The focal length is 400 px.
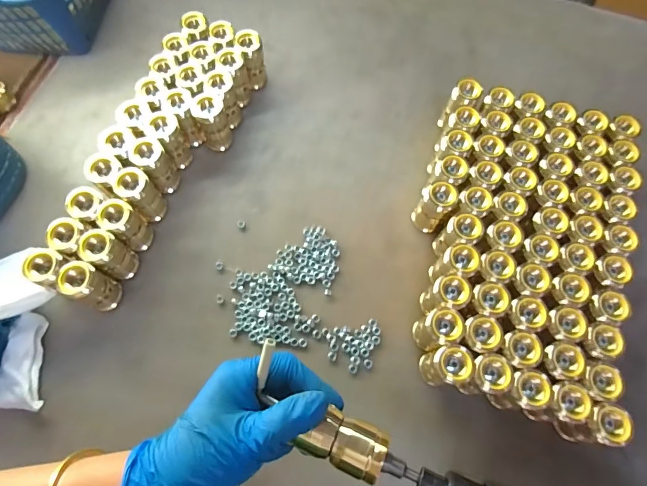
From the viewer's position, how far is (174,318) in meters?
0.397

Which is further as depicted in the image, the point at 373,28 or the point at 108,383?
the point at 373,28

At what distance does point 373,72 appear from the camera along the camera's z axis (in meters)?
0.498

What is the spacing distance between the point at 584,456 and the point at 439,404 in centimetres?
13.0

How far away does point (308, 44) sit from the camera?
0.516 metres

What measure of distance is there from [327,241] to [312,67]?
23.6 centimetres

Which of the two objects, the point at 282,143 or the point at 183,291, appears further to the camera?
the point at 282,143

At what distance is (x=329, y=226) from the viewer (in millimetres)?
428

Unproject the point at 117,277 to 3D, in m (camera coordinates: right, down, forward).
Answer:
(-0.206, 0.034, 0.399)

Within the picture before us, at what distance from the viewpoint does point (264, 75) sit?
48.6cm

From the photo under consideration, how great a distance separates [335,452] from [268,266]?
0.689 feet

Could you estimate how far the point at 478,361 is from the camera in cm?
33.4

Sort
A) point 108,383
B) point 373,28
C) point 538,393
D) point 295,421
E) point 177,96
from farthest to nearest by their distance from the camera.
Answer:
point 373,28 > point 177,96 > point 108,383 > point 538,393 > point 295,421

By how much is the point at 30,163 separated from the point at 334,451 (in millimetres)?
443

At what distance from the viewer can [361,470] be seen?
231mm

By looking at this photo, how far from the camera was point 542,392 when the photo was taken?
32.3 centimetres

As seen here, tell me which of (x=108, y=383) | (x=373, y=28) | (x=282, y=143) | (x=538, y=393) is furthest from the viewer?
(x=373, y=28)

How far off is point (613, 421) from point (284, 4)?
0.586 meters

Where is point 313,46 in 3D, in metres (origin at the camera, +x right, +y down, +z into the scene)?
(-0.012, -0.253, 0.514)

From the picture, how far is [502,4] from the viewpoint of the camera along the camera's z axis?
1.746ft

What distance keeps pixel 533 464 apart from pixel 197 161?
453mm

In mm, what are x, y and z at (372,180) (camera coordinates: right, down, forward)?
(56, -71, 452)
